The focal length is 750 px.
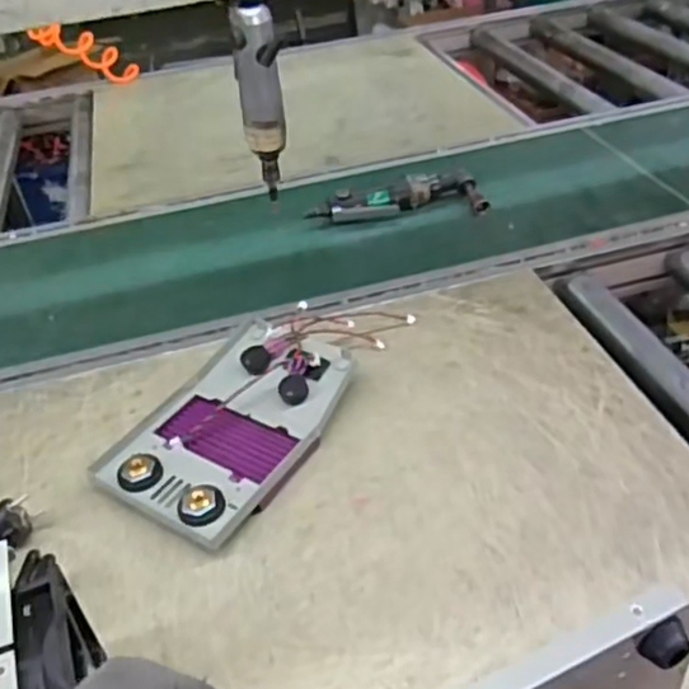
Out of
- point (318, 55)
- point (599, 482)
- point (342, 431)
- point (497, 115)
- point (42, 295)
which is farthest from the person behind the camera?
point (318, 55)

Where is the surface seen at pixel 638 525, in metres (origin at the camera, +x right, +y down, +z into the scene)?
(0.231, 0.142, 0.592)

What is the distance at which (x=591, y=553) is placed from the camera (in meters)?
0.577

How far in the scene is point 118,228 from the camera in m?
1.068

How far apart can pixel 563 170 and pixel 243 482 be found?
27.63 inches

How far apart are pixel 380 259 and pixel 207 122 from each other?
575mm

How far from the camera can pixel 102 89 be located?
1.557 m

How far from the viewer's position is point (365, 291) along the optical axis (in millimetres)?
891

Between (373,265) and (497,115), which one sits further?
(497,115)

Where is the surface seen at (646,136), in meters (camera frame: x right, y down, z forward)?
(0.458, -0.315, 1.122)

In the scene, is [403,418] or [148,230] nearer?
[403,418]

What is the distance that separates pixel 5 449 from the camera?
73.5cm

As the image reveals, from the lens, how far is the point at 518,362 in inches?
29.77

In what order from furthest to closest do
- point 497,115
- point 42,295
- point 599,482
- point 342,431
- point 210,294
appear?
point 497,115, point 42,295, point 210,294, point 342,431, point 599,482

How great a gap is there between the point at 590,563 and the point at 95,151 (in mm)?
1081

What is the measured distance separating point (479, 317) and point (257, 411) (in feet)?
0.891

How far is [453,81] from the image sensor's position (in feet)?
4.500

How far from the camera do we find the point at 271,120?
0.723 metres

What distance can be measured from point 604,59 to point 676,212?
2.415 feet

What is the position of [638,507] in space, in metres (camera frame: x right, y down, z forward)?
(0.237, 0.131, 0.606)

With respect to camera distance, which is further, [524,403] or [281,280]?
[281,280]

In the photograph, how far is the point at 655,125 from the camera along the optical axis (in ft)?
3.771

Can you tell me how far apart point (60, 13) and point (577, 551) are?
2.013ft
